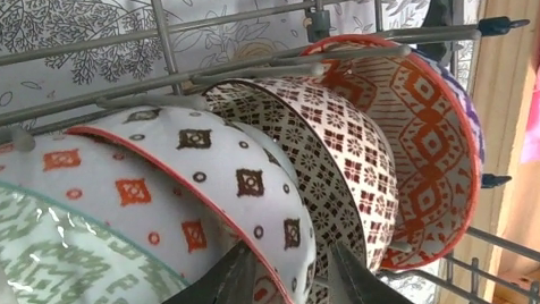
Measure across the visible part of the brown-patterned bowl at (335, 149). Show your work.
Real size ≈ 7.8 cm
Edge pixels: (275, 78), (363, 260)
Size in the image = √((363 - 275)² + (260 - 78)²) = 202 px
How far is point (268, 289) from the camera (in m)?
0.152
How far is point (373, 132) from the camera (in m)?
0.180
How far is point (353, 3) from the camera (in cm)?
29.7
